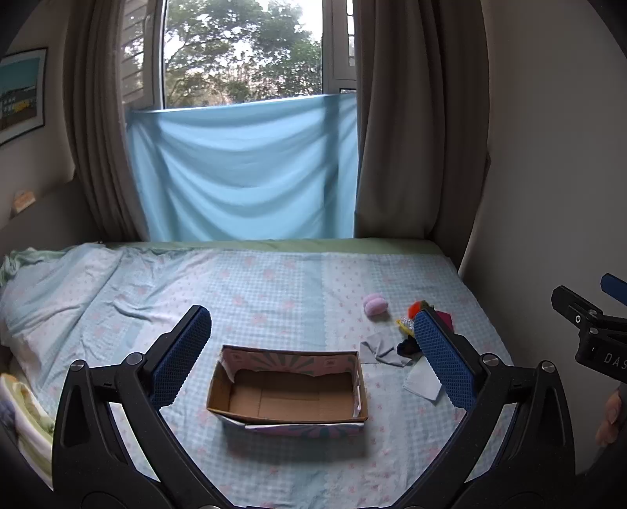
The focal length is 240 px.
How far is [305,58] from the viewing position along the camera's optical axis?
2.935ft

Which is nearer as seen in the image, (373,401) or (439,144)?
(373,401)

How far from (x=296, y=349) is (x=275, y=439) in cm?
26.3

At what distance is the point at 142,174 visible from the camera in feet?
3.63

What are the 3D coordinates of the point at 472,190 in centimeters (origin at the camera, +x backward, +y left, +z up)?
(-87.4, -68.9, 21.7)

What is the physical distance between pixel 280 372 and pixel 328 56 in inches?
47.95

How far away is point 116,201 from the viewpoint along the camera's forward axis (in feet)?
3.21

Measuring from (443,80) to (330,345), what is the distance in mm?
1047

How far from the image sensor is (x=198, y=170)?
112.1cm

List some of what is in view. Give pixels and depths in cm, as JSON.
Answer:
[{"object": "bed", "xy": [274, 282], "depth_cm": 83.4}, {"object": "open cardboard box", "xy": [288, 396], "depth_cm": 48.4}, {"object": "blue cloth", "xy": [243, 168], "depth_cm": 112.5}]

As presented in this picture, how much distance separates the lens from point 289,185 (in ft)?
3.85

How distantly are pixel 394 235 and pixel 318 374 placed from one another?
0.74 metres

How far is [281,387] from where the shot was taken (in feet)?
1.65

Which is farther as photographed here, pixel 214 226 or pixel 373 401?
pixel 214 226

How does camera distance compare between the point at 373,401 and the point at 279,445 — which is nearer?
the point at 279,445

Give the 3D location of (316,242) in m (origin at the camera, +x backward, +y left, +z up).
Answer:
(-1.050, -0.010, -0.010)

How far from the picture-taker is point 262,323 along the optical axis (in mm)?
684

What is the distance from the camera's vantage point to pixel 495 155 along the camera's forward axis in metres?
0.74
